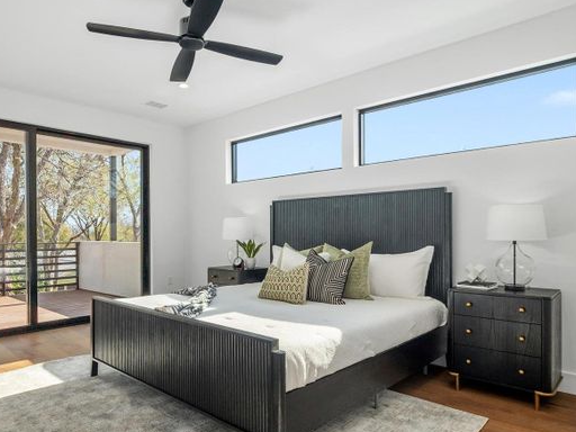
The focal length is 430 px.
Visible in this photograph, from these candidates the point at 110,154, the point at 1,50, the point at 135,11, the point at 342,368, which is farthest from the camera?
the point at 110,154

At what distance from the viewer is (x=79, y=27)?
332 centimetres

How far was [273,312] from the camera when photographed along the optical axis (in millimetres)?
2916

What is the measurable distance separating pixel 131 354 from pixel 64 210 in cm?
288

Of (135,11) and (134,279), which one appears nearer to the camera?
(135,11)

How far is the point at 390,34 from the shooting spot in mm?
3628

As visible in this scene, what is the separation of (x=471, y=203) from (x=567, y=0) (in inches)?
60.4

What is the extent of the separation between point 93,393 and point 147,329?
2.28ft

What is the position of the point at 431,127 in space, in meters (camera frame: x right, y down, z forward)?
(1.28, -0.79, 4.05)

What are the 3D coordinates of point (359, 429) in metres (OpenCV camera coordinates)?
(0.41, 1.25, 2.49)

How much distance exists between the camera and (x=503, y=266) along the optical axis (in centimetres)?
349

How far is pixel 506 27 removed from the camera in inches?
141

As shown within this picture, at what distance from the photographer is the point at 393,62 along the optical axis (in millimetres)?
4201

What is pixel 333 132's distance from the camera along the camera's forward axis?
4.79 metres

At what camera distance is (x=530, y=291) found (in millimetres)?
3098

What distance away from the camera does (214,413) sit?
227cm

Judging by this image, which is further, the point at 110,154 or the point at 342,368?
the point at 110,154

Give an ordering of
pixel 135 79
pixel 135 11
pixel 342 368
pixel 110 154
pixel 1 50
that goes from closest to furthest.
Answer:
pixel 342 368 < pixel 135 11 < pixel 1 50 < pixel 135 79 < pixel 110 154

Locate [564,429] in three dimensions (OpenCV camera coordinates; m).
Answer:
(1.61, 1.26, 2.59)

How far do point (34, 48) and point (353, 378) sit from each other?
3703mm

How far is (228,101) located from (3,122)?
2.53 meters

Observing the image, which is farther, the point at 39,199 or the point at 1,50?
the point at 39,199

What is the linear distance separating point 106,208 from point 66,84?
1.61 meters
